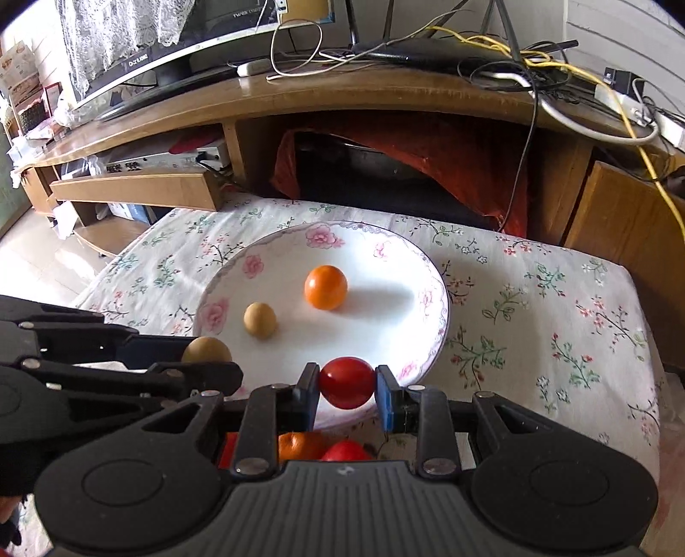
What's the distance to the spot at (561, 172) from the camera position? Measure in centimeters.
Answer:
31.0 cm from the camera.
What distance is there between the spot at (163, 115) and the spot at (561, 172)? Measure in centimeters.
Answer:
It's about 51.2 cm.
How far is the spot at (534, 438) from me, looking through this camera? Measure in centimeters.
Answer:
I'd say 5.9 cm.
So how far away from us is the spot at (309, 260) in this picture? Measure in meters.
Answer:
Maybe 0.280 m.
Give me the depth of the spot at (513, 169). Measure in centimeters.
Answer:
Estimated at 40.2 cm.
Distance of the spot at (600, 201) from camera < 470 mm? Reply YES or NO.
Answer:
YES
